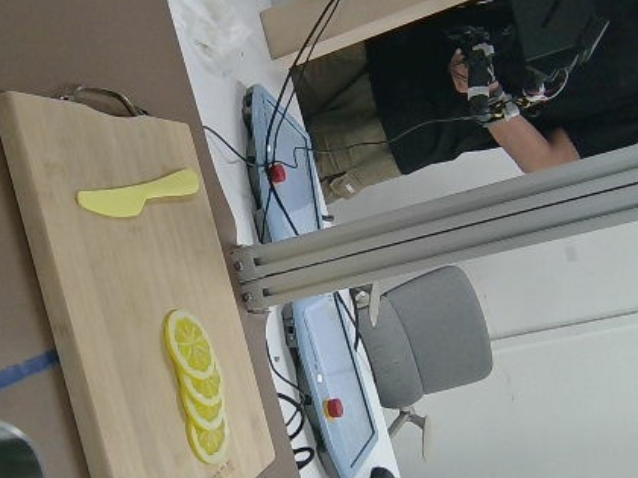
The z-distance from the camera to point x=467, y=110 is 1.59m.
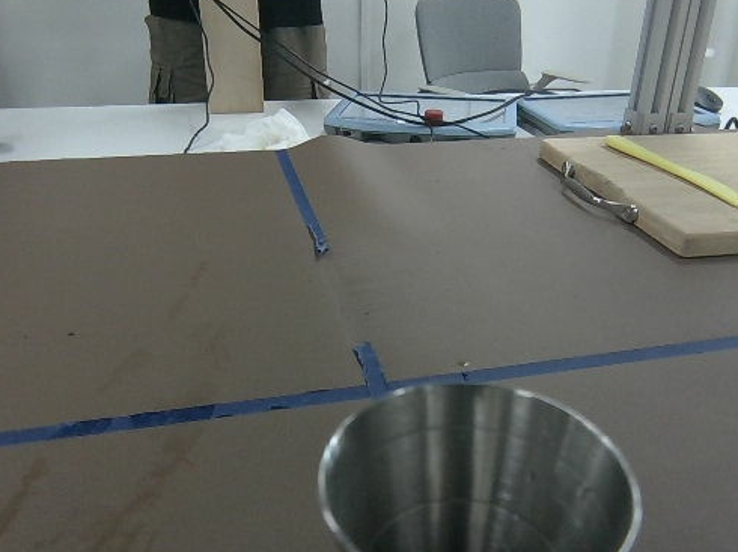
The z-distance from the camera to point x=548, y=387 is 0.33m.
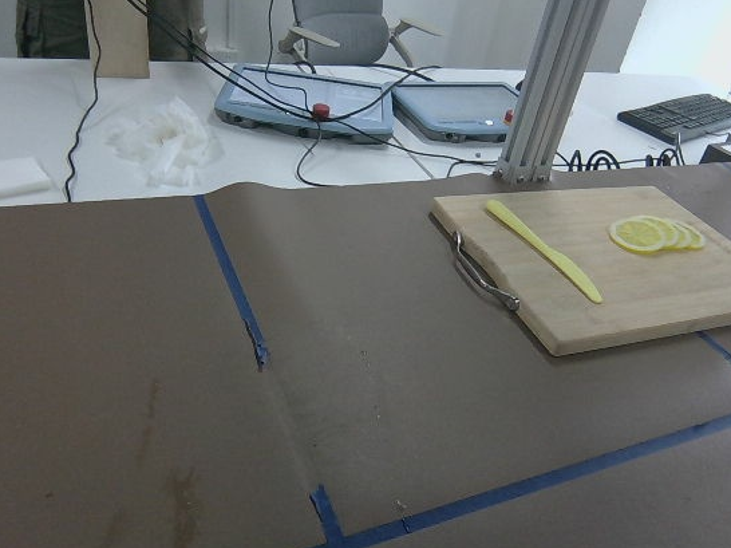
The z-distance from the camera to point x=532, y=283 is 0.57m.
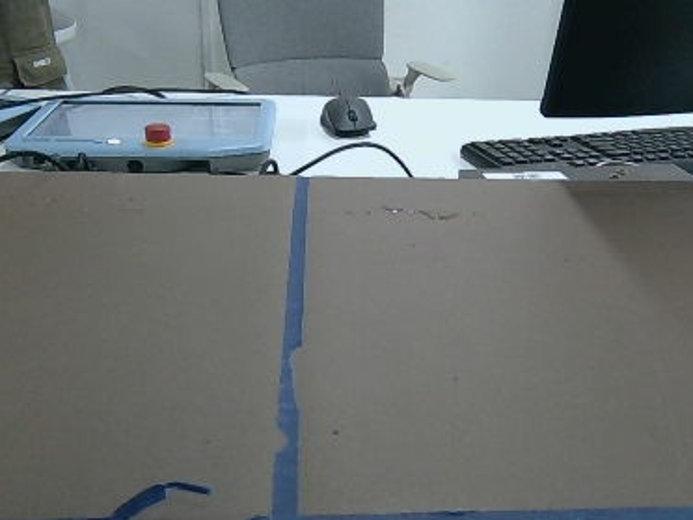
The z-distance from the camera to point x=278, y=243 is 0.56m.
